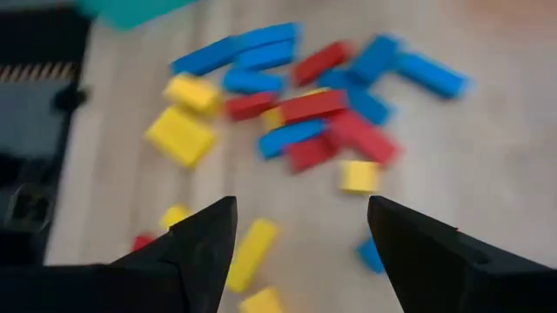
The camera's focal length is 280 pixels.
Suppose a calibration error shifted a marker from the blue block @ column 420, row 69 to the yellow block @ column 254, row 246. In which direction is the shift, left or right?
Answer: left
A crop window is centered on the yellow block @ column 254, row 246. To re-center it on the blue block @ column 420, row 69, which way should it slide, left or right?
Answer: right
Suppose the image is a map with north at the top. Is the red block @ column 335, row 53 north of the yellow block @ column 254, row 246?
Answer: yes
Does a band rising from the image's bottom edge touch the yellow block @ column 254, row 246 before it touches the red block @ column 335, row 53?
Answer: yes
